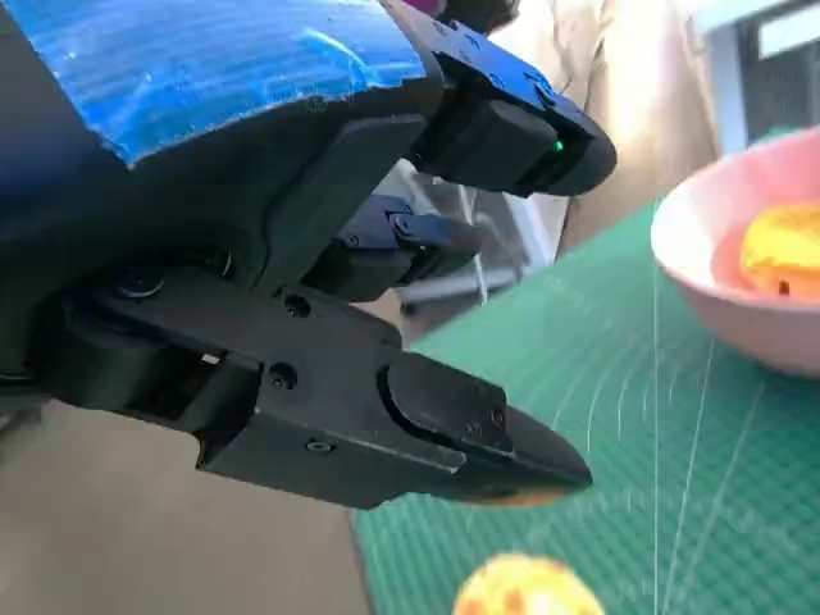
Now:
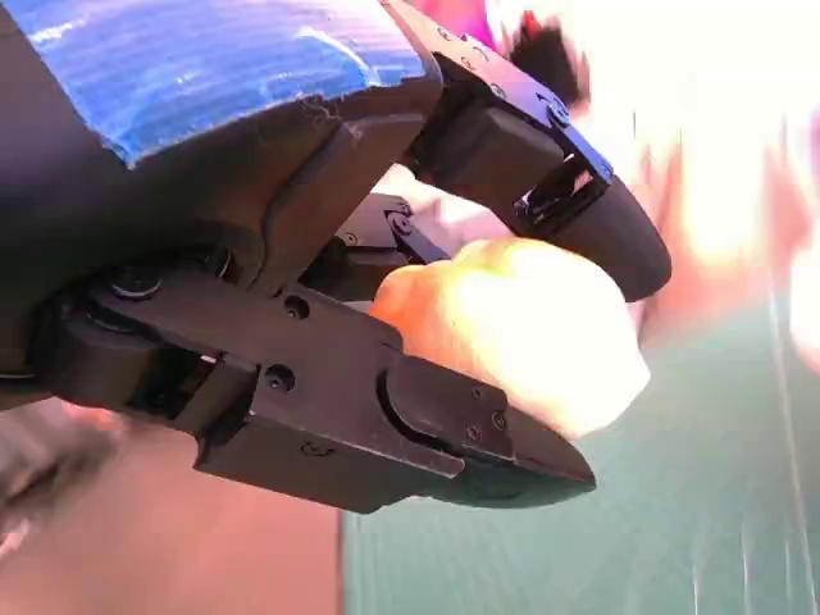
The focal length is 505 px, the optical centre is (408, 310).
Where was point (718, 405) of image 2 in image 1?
[610, 303]
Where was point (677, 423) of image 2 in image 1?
[581, 318]
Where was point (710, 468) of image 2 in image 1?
[602, 349]
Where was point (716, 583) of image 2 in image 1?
[600, 423]
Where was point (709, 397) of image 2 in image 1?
[604, 297]
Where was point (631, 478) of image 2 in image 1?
[547, 361]
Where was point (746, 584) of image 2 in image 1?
[617, 421]
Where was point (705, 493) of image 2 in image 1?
[597, 367]
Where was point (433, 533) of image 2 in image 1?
hidden
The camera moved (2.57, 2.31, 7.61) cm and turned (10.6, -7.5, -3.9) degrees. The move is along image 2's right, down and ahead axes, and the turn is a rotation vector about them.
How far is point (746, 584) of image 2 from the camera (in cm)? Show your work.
In image 1: (617, 421)
Lens distortion: small
Without the rotation = (617, 421) rotated by (-10.6, 7.5, 3.9) degrees = (704, 555)
Parallax in x = 704 - 746 = -42 px
Pixels from centre = 704 - 408 = 296 px
Depth = (focal length · move right - pixels from centre · move ahead) / parallax = (505 · 2.57 - 296 · 7.61) / (-42) = (1297.85 - 2252.56) / (-42) = -954.71 / (-42) = 22.7 cm
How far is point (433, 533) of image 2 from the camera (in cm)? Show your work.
In image 1: hidden, so can't triangulate
Depth ≈ 33.8 cm
